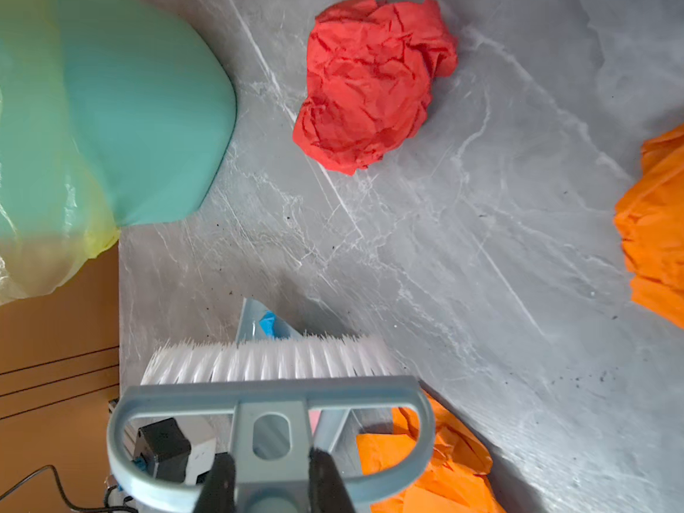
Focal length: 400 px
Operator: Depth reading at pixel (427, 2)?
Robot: 0.238 m
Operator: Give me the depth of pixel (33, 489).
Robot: 0.620 m
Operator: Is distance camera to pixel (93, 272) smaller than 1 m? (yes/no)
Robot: yes
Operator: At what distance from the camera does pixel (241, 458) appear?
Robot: 0.083 m
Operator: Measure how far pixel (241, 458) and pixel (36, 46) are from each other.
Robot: 0.285 m
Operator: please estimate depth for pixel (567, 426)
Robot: 0.234 m
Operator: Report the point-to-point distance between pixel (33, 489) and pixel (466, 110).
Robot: 0.857 m
